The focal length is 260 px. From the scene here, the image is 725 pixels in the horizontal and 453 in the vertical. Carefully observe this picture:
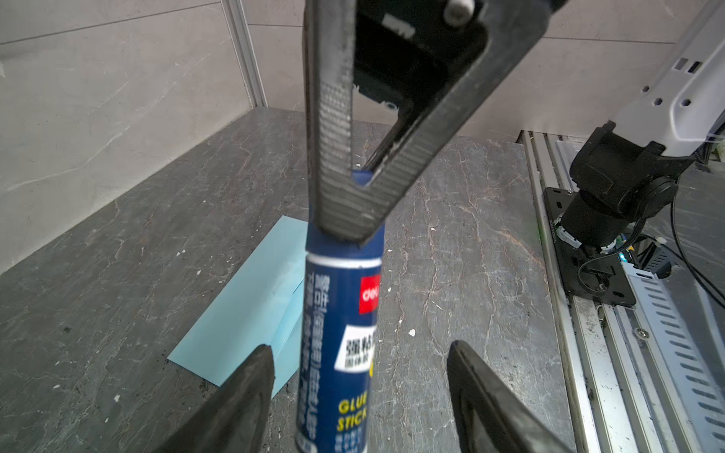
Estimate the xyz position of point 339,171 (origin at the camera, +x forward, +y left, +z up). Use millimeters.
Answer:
(66, 6, 14)

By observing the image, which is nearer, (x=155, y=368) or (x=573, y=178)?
(x=155, y=368)

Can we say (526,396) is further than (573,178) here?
No

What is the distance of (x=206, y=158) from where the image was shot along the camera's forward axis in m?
0.545

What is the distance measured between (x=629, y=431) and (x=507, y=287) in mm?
144

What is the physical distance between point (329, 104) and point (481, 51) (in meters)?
0.042

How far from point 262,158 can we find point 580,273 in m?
0.567

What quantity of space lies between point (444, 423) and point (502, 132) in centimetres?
59.4

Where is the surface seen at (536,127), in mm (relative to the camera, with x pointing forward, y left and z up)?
(582, -401, 214)

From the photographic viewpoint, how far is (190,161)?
21.15 inches

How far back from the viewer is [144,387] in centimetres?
26.2

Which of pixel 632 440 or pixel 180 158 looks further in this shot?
pixel 180 158

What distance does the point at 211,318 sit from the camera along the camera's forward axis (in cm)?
30.7

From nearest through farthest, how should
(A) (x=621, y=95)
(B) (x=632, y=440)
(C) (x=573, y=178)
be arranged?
(B) (x=632, y=440)
(C) (x=573, y=178)
(A) (x=621, y=95)

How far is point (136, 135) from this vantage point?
0.495 metres

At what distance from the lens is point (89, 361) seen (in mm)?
279

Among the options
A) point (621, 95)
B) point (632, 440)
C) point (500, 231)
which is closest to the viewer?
point (632, 440)

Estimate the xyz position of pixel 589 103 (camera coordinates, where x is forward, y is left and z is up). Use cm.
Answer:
(52.2, -47.1, 23.8)

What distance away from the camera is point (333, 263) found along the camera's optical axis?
74mm

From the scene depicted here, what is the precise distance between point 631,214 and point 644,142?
7.5 centimetres

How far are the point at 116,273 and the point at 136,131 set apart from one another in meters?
0.294

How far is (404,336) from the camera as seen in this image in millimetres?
291

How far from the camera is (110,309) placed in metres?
0.318
